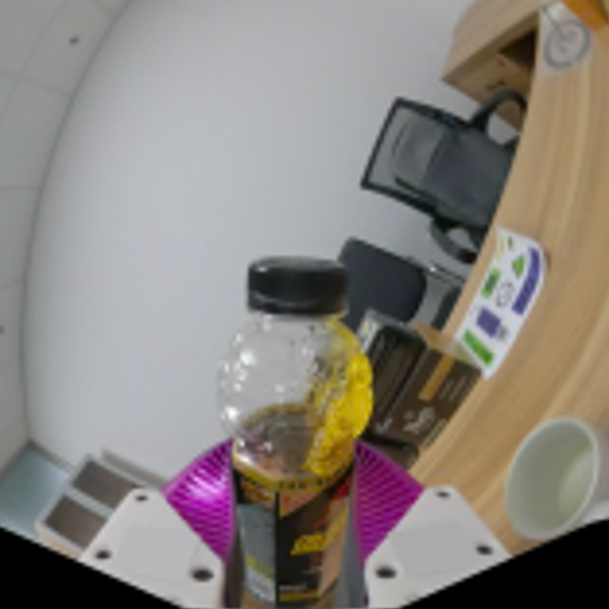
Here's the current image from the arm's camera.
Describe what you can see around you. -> A clear bottle with a black cap and a dark label is between the magenta ridged pads of my gripper. On the right is a curved-looking wood-grain surface with a pale cup, a white card with green and purple shapes, and a brown and black box near its edge. Behind that are dark chairs and a plain, pale wall.
How far from the camera would you say point (475, 126) is (centimetres)? A rough figure will do. -> about 101 centimetres
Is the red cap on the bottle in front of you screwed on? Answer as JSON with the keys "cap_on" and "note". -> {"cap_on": true, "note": "The bottle's cap is black, not red."}
Which is farther from the spot the photo was taken from, the printed card at (502, 300) or the black office chair at (440, 160)? -> the black office chair
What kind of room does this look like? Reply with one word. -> Office
